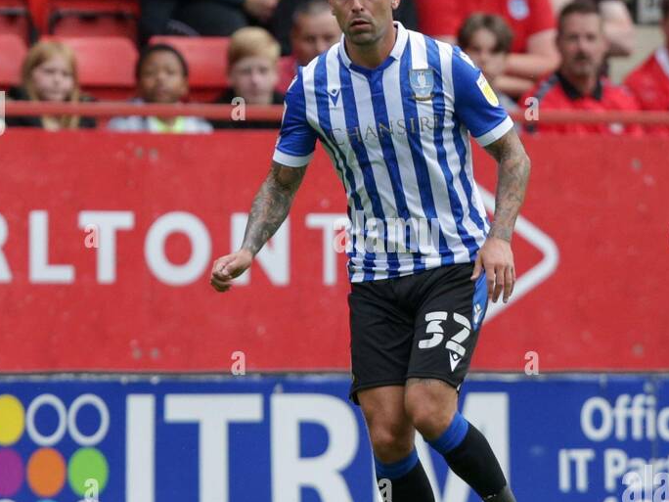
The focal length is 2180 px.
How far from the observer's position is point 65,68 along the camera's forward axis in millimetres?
10807

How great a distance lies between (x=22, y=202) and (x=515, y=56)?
321 cm

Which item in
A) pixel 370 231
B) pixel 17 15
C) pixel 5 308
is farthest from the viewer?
pixel 17 15

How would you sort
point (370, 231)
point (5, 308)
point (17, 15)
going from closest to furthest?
point (370, 231) → point (5, 308) → point (17, 15)

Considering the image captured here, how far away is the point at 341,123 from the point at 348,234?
44 cm

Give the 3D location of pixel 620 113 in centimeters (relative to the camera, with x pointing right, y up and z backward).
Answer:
(137, 66, -1043)

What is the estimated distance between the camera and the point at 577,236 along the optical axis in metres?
10.4

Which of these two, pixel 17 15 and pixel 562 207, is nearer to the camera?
pixel 562 207

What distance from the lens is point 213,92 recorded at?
12190mm

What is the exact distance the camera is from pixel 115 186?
33.4 feet

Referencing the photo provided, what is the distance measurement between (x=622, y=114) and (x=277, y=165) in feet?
9.59

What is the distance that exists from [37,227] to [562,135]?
2519 millimetres

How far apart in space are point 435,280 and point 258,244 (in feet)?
2.14

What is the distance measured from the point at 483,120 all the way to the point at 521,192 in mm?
287

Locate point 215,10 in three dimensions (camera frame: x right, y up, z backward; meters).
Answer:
(-0.67, 1.36, -12.41)

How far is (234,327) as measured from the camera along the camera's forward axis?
33.7 feet

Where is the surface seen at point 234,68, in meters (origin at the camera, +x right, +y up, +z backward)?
(-0.50, 0.92, -11.04)

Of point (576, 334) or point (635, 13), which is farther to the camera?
point (635, 13)

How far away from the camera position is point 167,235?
33.5 ft

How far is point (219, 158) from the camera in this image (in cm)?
1025

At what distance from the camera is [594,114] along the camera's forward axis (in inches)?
407

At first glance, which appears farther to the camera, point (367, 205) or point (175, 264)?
point (175, 264)

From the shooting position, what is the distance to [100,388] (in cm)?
993
